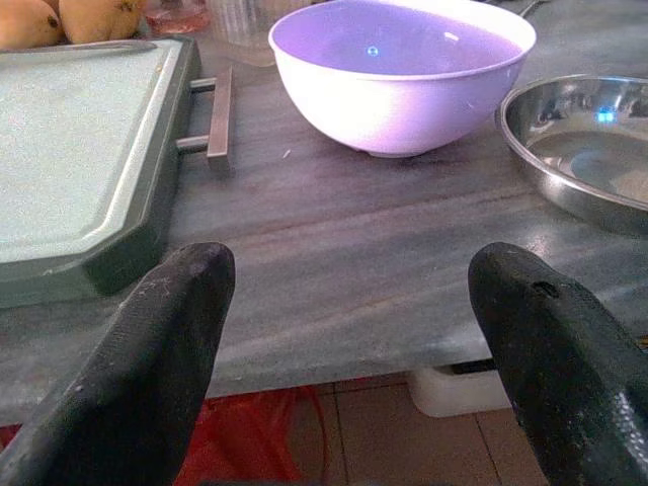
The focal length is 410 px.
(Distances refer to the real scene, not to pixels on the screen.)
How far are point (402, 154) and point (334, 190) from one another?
1.64 inches

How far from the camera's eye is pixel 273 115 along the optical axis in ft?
0.942

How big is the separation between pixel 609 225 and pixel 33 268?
0.240m

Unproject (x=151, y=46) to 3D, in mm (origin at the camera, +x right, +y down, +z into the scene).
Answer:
(-147, -166, 345)

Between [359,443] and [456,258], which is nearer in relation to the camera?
[456,258]

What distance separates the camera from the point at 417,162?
0.774 feet

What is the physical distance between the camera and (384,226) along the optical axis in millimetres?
198

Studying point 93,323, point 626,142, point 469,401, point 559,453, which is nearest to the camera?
point 559,453

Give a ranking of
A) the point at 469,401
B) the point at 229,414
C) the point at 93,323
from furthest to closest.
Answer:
the point at 469,401 → the point at 229,414 → the point at 93,323

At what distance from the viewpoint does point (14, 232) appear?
174 mm

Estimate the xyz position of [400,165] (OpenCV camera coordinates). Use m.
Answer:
(0.043, -0.044, 0.234)

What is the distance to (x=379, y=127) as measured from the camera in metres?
0.197

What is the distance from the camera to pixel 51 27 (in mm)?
362

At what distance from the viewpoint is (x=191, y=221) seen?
0.206m

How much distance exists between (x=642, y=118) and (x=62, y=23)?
457mm

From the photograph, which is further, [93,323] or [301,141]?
[301,141]

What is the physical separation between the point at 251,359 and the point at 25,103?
0.256 metres

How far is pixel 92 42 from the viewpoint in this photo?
37.0 cm

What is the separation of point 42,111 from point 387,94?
0.751ft

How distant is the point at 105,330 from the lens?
0.063 m

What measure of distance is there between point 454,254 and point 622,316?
67 mm

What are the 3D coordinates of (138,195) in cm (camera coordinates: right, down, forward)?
(-8.6, -2.1, 18.9)

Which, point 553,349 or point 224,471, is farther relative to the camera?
point 224,471
